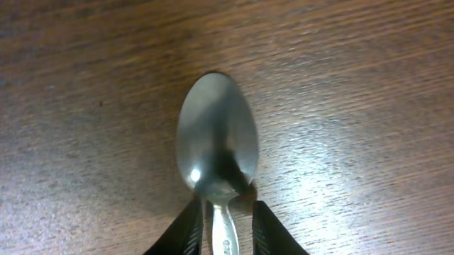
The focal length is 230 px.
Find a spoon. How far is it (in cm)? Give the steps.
Pixel: (216, 134)
Opposite edges: (178, 163), (256, 163)
Apparent size = 256 - 178 = 78 px
Physical size ≈ 3.0 cm
Distance from the camera = focal length × physical size / apparent size = 230 × 3.0 / 78 = 8.8 cm
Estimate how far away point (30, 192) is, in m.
0.086
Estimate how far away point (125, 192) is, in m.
0.090
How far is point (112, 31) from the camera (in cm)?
6.7
